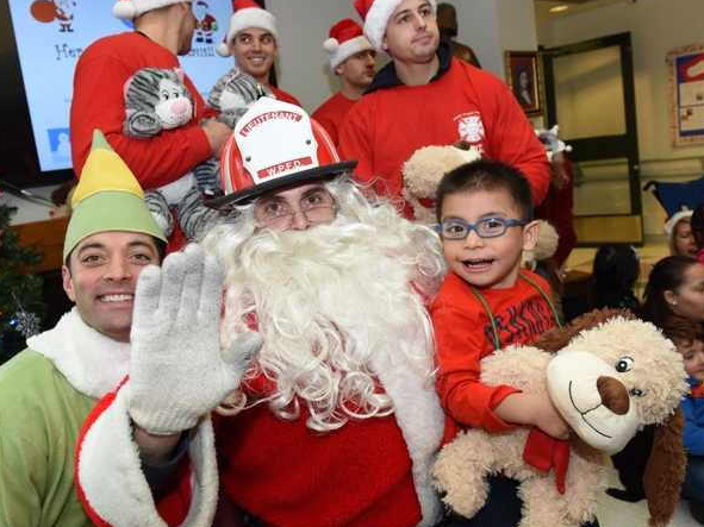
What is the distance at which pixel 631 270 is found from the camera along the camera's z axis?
4.11 meters

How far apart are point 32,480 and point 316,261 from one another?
0.69 metres

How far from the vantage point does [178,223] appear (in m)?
2.37

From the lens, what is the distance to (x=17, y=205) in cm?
415

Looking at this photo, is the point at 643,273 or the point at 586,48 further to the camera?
the point at 586,48

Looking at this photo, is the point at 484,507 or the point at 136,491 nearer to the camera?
the point at 136,491

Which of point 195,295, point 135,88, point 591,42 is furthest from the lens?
point 591,42

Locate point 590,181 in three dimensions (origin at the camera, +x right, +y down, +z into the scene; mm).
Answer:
(3605, -1245, 10204)

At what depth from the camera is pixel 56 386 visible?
1.31m

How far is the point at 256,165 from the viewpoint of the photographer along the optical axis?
1636mm

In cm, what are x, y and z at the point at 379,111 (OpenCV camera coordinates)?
(11, -61, 267)

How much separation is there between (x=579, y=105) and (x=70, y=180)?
8.12 meters

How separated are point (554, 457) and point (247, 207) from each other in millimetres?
903

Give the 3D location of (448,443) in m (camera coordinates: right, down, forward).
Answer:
(0.20, 0.38, 1.42)

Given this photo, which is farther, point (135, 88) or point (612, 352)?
point (135, 88)

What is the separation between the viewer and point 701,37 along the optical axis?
9126 millimetres

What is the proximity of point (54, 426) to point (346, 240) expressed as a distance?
722 mm

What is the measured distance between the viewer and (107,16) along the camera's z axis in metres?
4.40

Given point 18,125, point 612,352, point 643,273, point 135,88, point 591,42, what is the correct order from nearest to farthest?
point 612,352
point 135,88
point 18,125
point 643,273
point 591,42

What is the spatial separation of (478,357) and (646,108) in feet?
31.7

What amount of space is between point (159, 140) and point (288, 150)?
75cm

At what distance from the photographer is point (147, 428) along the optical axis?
1.08m

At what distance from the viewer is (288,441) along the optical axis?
1359mm
